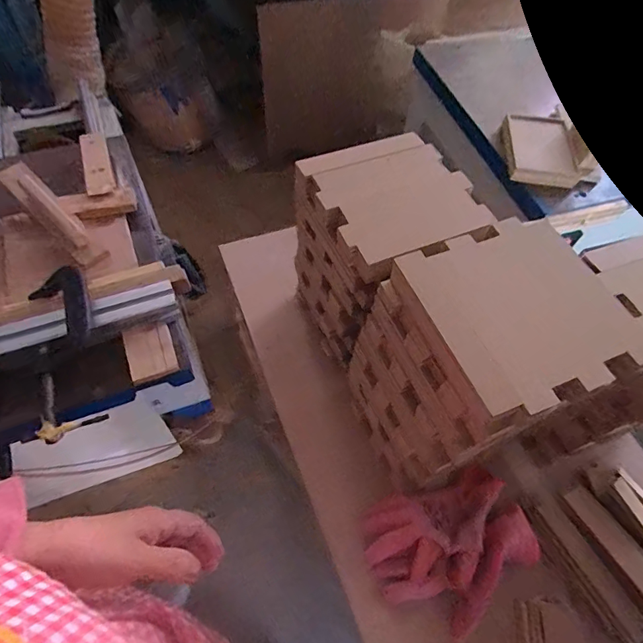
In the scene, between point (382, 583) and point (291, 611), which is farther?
point (291, 611)

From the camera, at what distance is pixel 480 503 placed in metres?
0.53

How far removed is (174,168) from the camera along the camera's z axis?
5.938 ft

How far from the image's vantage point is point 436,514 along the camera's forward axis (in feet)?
1.73

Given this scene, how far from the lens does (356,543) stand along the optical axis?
0.52 meters

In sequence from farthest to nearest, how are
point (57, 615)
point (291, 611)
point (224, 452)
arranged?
point (224, 452) > point (291, 611) > point (57, 615)

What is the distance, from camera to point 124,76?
1.52 m

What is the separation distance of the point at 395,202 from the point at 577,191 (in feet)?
1.53

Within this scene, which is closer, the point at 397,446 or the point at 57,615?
the point at 57,615

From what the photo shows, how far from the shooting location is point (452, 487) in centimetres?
54.8

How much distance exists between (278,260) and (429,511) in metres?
0.46

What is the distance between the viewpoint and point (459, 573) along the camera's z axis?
48.5 centimetres

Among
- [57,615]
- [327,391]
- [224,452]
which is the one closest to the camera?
[57,615]

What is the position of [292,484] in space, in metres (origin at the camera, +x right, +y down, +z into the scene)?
(-0.076, 0.423, 1.129)

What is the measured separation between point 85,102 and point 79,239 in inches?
19.31

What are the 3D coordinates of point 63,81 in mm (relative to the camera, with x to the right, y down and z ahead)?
(-625, -580, 1054)

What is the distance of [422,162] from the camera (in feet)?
1.66

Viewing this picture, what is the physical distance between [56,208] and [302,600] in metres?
0.98

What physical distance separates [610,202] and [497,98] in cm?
32.1

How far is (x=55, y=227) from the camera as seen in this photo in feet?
2.01

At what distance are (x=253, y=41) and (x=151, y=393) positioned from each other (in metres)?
1.32

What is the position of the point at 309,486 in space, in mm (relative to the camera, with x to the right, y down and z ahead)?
(-17, 224, 592)

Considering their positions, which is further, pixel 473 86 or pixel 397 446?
pixel 473 86
